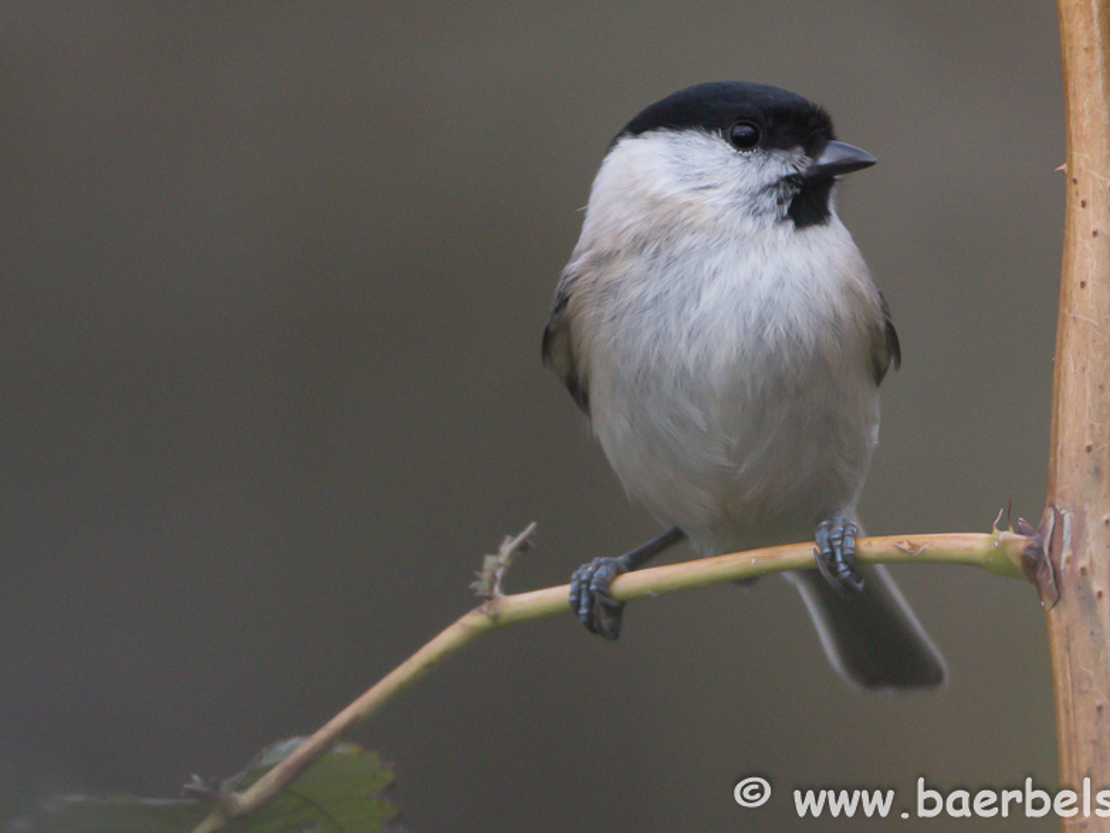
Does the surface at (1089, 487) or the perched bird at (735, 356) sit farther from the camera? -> The perched bird at (735, 356) is more distant.
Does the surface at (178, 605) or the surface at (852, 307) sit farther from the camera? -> The surface at (178, 605) is more distant.
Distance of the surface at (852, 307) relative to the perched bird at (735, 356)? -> Straight line: 2.4 centimetres.
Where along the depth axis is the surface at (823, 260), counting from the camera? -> The surface at (823, 260) sits about 28.1 centimetres away.
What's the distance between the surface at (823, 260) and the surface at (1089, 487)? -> 10.3 centimetres or so.
